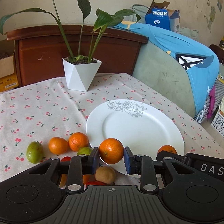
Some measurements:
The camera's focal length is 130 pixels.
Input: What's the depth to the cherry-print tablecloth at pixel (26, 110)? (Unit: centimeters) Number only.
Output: 24.3
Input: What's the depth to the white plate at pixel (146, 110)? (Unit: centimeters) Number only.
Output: 30.8
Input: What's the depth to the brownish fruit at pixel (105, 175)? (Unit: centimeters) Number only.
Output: 15.3
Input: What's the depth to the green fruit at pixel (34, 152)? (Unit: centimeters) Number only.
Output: 15.2
